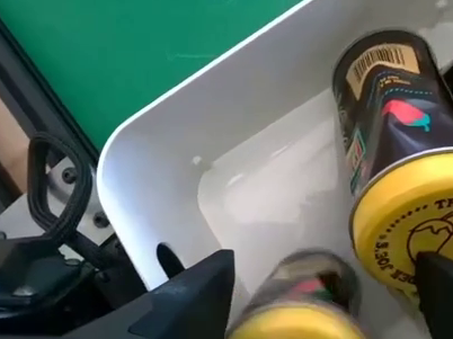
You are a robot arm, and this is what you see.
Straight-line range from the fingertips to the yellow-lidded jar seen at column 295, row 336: 1 in.
